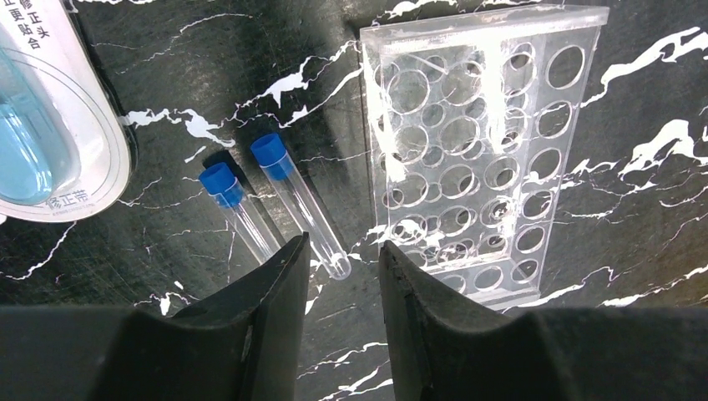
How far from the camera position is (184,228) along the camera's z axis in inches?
6.60

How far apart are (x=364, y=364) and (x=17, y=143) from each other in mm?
215

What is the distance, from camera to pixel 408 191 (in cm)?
17.8

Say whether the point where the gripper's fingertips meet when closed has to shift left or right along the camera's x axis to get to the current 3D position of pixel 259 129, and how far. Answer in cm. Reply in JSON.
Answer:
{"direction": "left", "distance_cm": 3.4}

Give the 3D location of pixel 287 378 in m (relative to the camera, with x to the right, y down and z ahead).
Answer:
(-0.017, 0.050, 0.103)

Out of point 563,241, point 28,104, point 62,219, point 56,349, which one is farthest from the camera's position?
point 563,241

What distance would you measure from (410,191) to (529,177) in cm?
6.4

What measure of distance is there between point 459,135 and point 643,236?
6.10 inches

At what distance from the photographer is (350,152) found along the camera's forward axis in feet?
0.533

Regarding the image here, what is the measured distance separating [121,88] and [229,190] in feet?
0.178

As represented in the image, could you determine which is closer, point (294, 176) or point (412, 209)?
point (294, 176)

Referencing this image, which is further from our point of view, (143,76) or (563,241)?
(563,241)

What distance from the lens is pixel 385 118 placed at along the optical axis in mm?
157

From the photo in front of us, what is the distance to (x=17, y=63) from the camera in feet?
0.397

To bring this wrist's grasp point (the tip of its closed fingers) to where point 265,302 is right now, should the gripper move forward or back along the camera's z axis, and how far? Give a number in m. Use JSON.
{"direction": "back", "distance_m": 0.066}

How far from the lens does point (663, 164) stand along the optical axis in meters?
0.197

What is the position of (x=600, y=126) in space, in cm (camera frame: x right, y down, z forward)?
(12.6, -3.9, 17.8)

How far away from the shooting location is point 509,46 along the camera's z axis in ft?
0.493

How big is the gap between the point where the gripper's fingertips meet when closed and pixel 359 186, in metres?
0.035

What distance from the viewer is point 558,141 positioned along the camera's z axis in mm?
178

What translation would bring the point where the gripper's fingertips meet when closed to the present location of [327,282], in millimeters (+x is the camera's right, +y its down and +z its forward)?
(-9, 26, 50)

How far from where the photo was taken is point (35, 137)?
0.122 metres

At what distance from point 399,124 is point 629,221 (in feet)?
0.539

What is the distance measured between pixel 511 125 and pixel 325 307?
0.138 metres

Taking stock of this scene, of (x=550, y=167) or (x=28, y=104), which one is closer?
(x=28, y=104)

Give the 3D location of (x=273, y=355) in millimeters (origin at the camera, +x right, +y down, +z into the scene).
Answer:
(-17, 35, 83)

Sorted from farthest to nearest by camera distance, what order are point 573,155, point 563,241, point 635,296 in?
1. point 635,296
2. point 563,241
3. point 573,155
